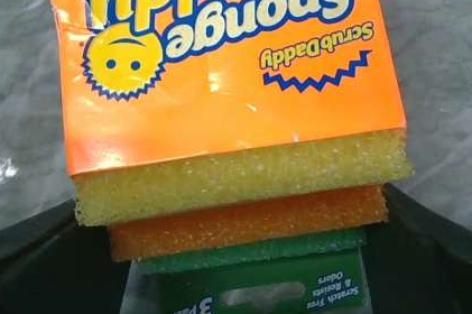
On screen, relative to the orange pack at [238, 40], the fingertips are lower.
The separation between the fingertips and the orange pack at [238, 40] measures 6.9 cm.
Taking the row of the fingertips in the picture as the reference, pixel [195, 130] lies above it.
